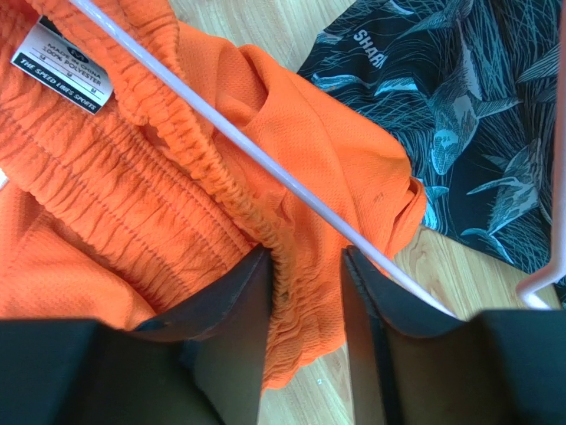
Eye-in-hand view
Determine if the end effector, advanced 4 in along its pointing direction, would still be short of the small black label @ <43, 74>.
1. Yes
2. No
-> 2. No
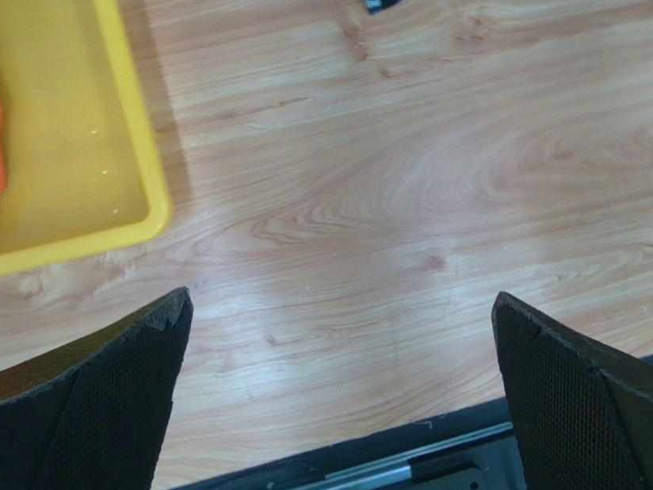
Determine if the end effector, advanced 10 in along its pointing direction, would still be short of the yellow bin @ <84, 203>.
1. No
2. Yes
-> 1. No
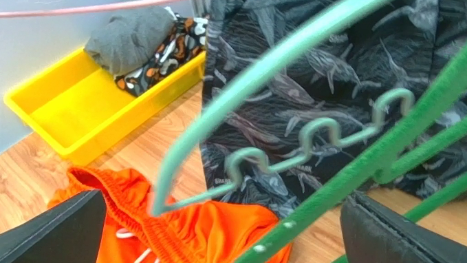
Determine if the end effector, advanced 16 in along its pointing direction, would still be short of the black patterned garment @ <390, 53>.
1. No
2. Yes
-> 1. No
